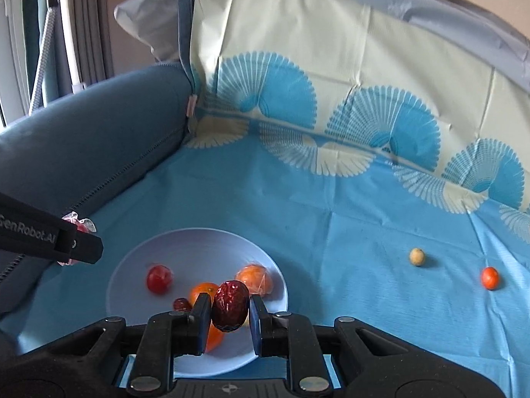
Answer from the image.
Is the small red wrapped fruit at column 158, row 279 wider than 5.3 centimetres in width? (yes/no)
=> no
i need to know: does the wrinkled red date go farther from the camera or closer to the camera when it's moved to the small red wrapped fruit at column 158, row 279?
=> farther
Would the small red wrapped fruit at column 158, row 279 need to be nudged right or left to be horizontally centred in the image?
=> right
